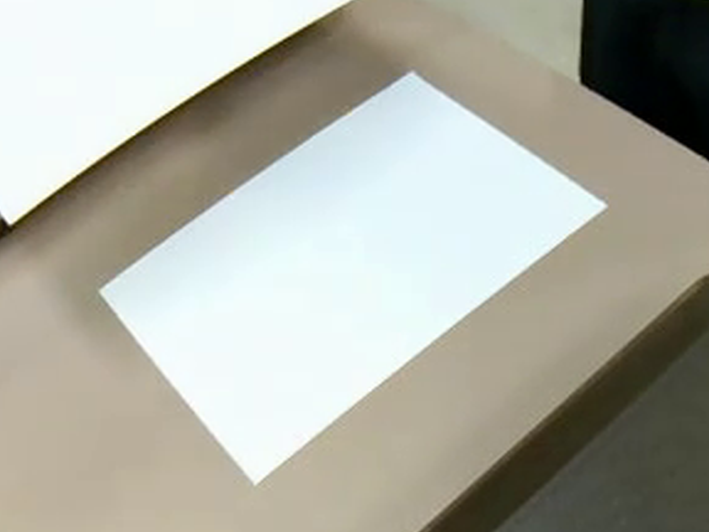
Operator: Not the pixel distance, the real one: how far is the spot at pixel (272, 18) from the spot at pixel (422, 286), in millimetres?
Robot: 219mm
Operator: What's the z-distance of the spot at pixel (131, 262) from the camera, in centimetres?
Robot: 64.5cm
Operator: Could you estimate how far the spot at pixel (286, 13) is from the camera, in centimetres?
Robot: 62.1cm
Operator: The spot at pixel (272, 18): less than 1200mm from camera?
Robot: yes
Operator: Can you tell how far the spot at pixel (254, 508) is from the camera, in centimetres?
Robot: 50.1cm
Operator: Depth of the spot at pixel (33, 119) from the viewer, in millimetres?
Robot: 542mm
